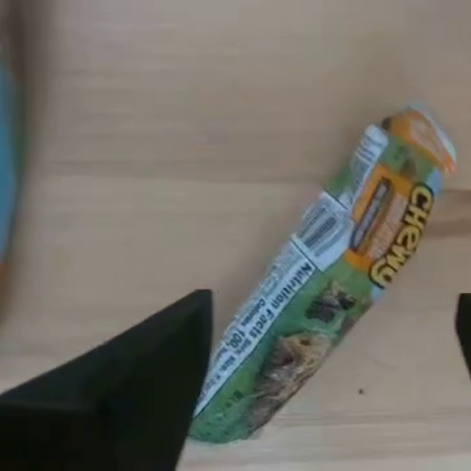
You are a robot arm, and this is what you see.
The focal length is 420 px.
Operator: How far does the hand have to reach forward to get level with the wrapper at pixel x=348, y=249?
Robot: 2.7 centimeters along the approach axis.
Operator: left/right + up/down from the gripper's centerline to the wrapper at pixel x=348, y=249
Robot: That's 0.5 centimeters to the right and 0.4 centimeters up.
